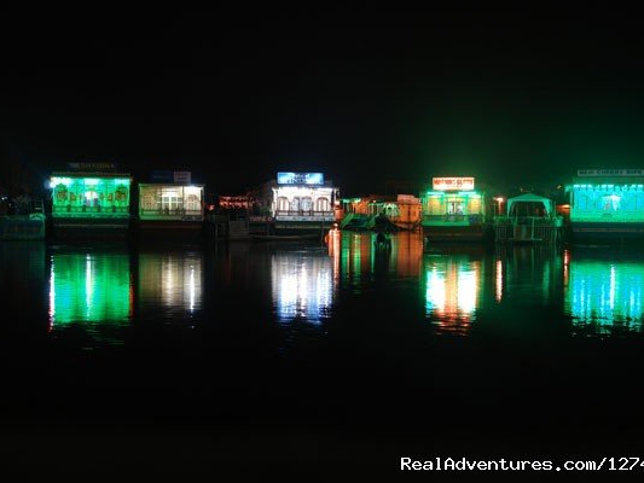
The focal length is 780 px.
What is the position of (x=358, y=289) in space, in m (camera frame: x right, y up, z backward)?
(0.87, -1.14, -18.65)

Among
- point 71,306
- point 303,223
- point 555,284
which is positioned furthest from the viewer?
point 303,223

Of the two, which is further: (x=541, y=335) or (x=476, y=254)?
(x=476, y=254)

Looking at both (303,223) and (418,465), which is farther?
(303,223)

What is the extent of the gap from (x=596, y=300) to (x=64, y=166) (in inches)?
1742

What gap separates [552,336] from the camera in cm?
1183

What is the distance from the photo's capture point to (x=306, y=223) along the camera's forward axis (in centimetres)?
4623

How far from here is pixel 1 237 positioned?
40.3 metres

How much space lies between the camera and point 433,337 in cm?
1164

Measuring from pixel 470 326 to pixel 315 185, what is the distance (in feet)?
128

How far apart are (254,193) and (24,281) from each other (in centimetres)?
6063

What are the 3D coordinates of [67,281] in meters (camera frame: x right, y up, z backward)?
(-6.38, -1.01, -19.65)

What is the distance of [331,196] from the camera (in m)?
52.2

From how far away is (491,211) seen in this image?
62.5m

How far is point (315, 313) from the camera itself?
1427cm

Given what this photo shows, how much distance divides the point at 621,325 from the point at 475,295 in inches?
181

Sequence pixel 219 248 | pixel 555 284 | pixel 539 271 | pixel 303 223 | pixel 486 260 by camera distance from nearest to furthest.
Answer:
pixel 555 284
pixel 539 271
pixel 486 260
pixel 219 248
pixel 303 223

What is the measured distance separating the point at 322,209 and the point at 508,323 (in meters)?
39.1

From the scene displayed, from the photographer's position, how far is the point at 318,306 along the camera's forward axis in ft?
50.2

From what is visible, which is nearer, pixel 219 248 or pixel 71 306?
pixel 71 306

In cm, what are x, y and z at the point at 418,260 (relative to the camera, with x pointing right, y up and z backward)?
(363, -70, -2927)

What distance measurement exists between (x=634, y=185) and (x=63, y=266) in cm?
3300

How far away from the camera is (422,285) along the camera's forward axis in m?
19.3
